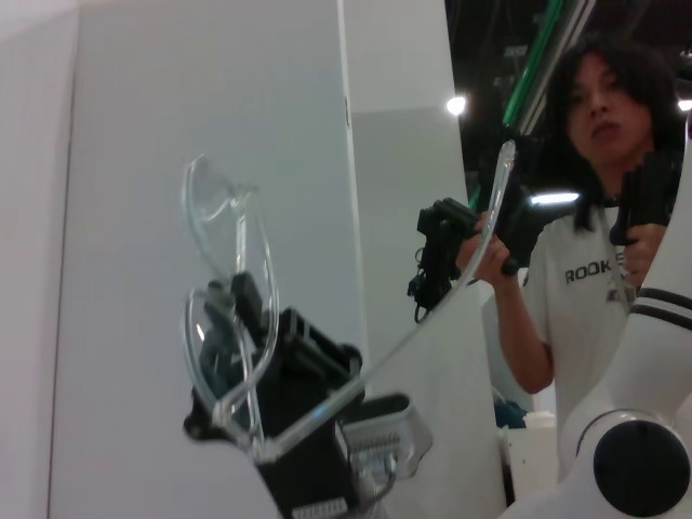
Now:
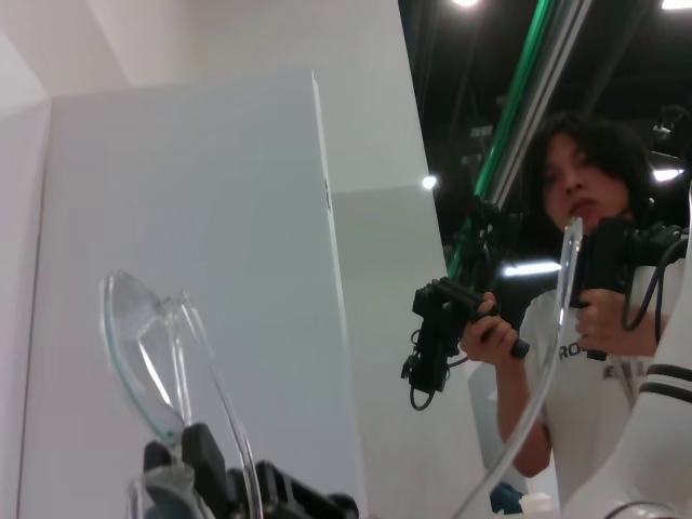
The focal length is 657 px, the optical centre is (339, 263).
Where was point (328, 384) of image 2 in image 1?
[339, 295]
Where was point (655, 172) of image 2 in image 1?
[680, 101]
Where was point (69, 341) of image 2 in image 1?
[99, 244]
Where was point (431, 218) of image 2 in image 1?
[455, 141]
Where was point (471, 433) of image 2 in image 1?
[481, 351]
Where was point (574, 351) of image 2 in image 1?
[581, 275]
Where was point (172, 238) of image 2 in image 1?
[195, 151]
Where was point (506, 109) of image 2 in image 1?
[542, 29]
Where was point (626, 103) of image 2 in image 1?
[668, 26]
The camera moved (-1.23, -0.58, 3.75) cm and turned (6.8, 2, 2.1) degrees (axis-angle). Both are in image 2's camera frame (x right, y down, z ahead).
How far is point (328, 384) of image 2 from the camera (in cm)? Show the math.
Same point in image 1: (339, 295)
Lens distortion: small
Corrected for the turn = (339, 295) rotated by (-6.8, -2, -2.1) degrees = (319, 374)
Parallax in y = 374 − 384 = -10 px
Pixels from centre = 374 − 263 = 111 px
Depth = (focal length × move down − pixels from centre × move ahead) / parallax = (657 × (-0.58) − 111 × 3.75) / (-10) = (-381.06 − 416.25) / (-10) = -797.31 / (-10) = 79.7 cm
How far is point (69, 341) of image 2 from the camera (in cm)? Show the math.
Same point in image 1: (99, 244)
Lens distortion: small
Corrected for the turn = (99, 244) rotated by (-6.8, -2, -2.1) degrees = (72, 332)
Parallax in y = 332 − 341 = -9 px, too small to triangulate
Estimated depth ≈ 81.0 cm
